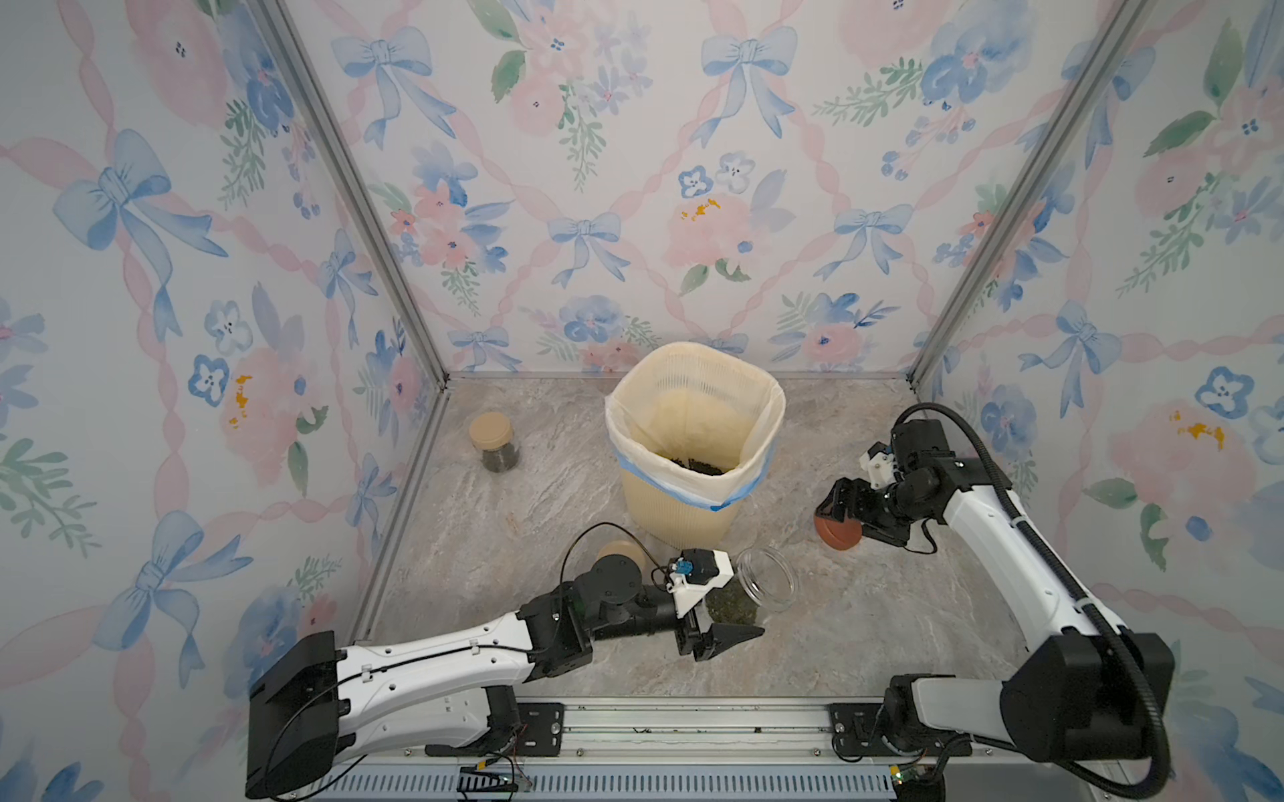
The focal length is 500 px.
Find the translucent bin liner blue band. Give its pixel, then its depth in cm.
(696, 430), 99.7 cm
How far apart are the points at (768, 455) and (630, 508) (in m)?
0.311
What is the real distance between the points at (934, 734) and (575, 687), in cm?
52.6
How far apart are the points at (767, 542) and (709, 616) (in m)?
0.360
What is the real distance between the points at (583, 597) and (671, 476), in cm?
24.6
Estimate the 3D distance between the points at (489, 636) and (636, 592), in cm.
16.1
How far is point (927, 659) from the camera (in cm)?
82.9
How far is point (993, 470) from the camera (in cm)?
55.1
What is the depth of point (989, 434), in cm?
101.9
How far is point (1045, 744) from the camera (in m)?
0.420
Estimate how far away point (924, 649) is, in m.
0.837
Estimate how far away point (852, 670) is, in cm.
81.6
